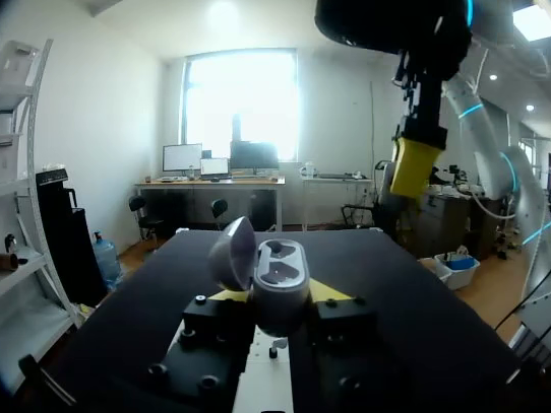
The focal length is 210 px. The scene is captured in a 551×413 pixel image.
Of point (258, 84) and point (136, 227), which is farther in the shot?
point (258, 84)

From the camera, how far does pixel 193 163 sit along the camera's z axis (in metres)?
2.488

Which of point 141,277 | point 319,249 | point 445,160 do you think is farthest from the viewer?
point 445,160

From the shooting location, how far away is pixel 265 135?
8.751ft

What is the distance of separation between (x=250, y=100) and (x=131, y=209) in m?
1.967

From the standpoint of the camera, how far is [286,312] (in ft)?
0.304

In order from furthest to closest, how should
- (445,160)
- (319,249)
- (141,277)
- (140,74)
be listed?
(445,160), (140,74), (319,249), (141,277)

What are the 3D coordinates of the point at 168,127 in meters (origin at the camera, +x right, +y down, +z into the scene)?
(-1.525, -1.110, 2.610)

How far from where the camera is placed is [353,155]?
266.5 centimetres

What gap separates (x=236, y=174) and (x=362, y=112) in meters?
1.872

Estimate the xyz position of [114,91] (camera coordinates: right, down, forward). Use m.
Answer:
(-1.692, -1.176, 1.511)

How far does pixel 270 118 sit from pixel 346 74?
48.60 inches

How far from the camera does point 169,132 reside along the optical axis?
2628 millimetres

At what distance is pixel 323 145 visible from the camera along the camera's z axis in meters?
2.650

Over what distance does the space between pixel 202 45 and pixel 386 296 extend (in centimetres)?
311.0

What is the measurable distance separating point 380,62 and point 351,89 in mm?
740

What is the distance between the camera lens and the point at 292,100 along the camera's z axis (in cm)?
255.0

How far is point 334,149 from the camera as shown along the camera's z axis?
2.656m

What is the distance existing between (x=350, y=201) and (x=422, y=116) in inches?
107.36

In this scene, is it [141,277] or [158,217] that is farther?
[158,217]

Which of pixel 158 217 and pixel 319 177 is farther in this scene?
pixel 319 177

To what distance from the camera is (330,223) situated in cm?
272.8

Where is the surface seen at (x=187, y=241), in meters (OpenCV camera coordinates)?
(-0.262, 0.104, 0.597)
